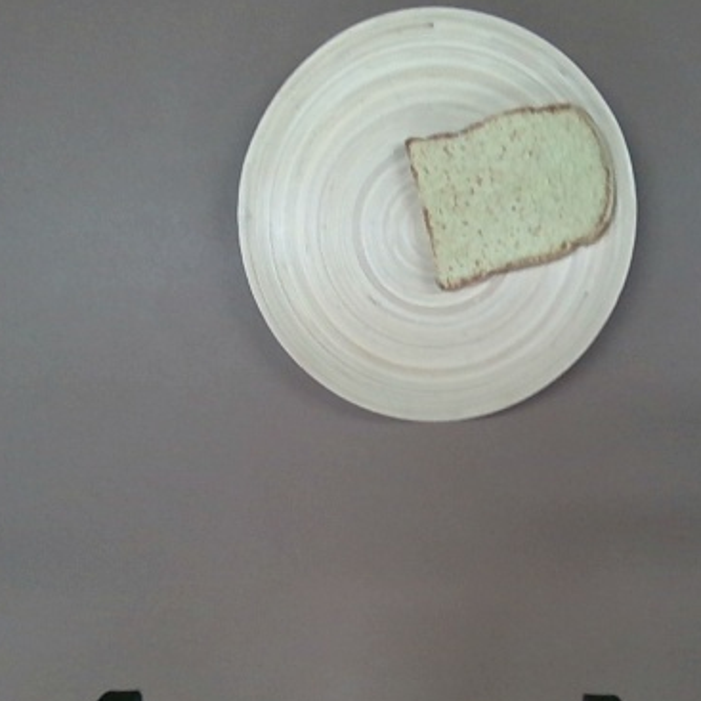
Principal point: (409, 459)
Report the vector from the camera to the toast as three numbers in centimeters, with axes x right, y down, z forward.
(7.8, -20.2, 55.9)
